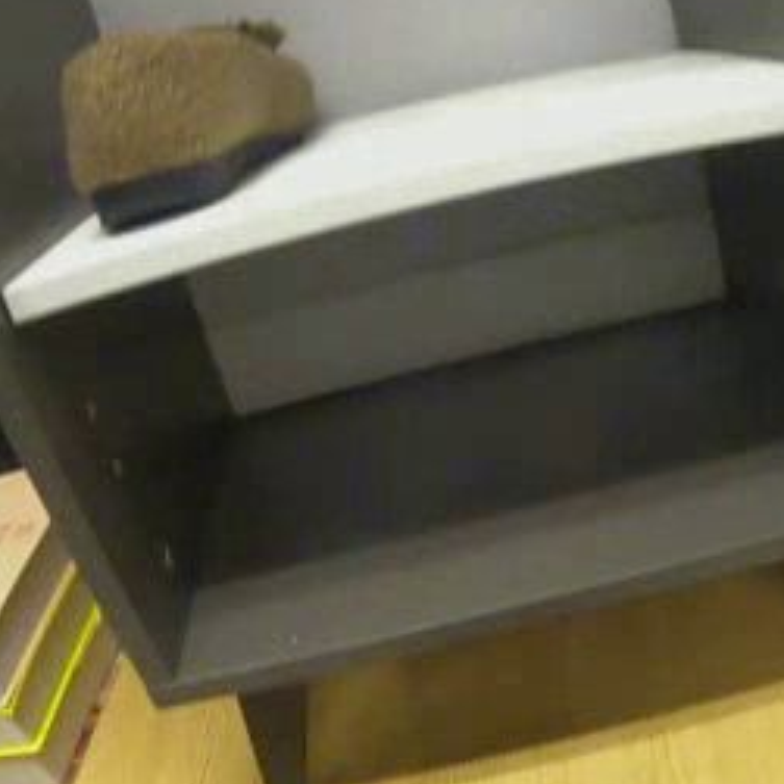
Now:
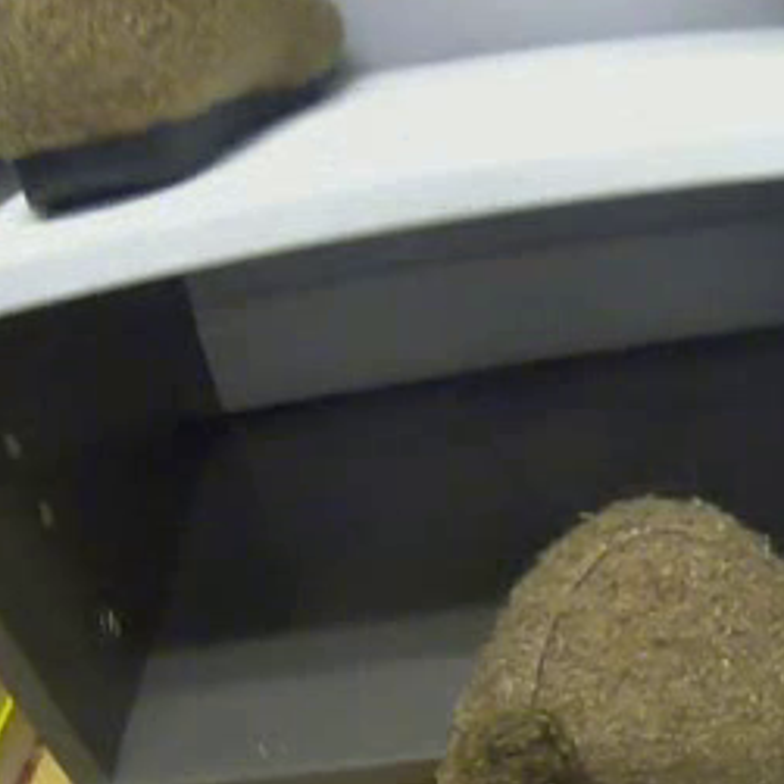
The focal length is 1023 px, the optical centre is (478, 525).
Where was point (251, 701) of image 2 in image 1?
[283, 610]
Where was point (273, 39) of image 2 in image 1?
[265, 98]
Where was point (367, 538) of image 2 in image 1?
[367, 492]
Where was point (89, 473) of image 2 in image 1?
[143, 443]
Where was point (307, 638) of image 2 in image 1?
[327, 564]
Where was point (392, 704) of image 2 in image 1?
[400, 599]
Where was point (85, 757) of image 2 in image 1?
[156, 661]
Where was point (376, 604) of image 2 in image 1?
[380, 535]
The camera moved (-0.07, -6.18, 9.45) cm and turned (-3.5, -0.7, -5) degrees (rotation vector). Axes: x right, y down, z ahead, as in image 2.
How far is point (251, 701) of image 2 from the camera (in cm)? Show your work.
Match in image 1: (283, 610)
Lens distortion: too large to triangulate
Depth by eye ≈ 34.6 cm
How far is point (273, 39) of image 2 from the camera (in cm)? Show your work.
Match in image 1: (265, 98)
Lens distortion: too large to triangulate
Depth by eye ≈ 28.2 cm
